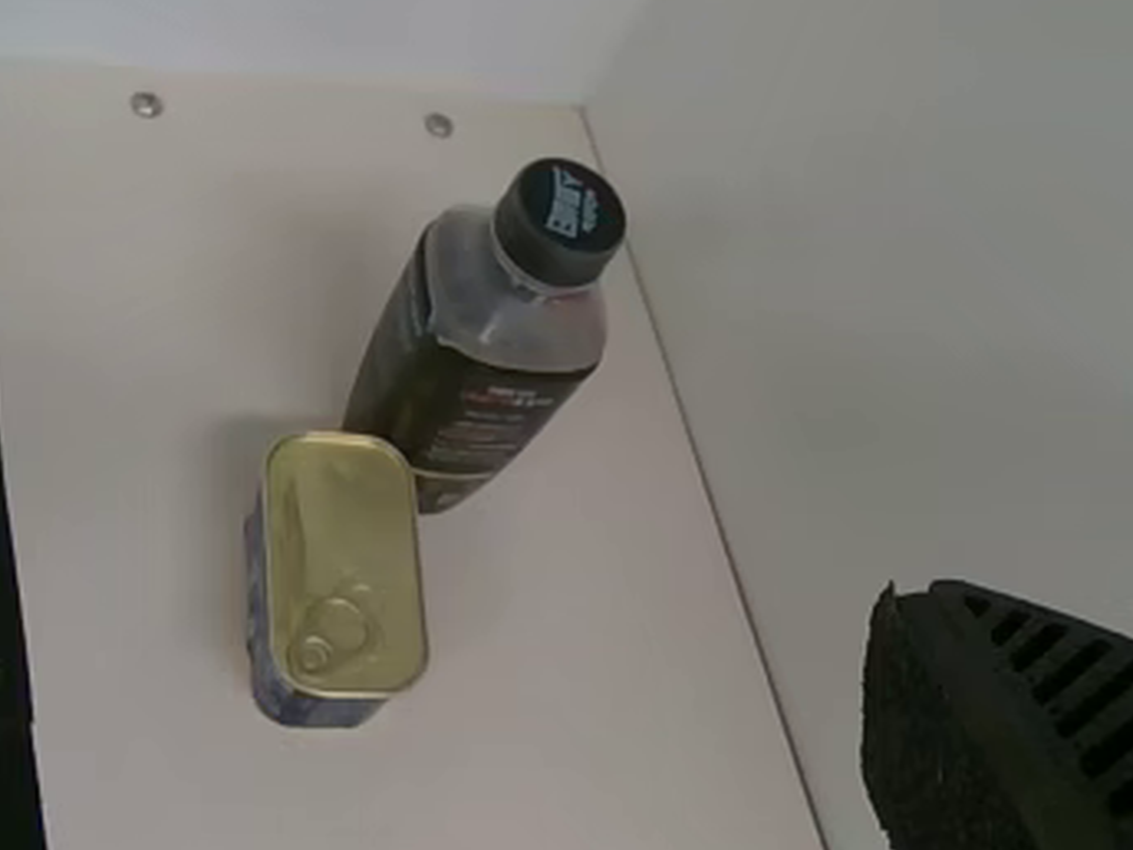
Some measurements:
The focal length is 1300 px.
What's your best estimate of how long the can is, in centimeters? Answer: 10.6
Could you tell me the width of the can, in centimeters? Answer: 6.0
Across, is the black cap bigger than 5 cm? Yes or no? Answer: no
